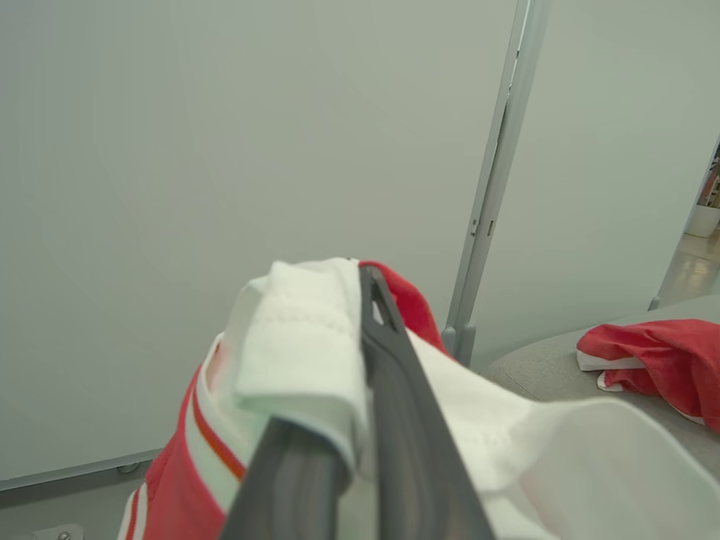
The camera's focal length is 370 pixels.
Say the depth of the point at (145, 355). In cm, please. Judging by eye, the point at (145, 355) is 54.3 cm from the camera.
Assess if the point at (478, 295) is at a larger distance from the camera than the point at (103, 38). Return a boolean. True
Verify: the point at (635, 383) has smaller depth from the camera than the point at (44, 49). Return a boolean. False
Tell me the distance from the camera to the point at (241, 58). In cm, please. From the lens, the point at (241, 58) is about 44.7 cm away.
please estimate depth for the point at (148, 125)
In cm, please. The point at (148, 125) has a depth from the camera of 43.1 cm.
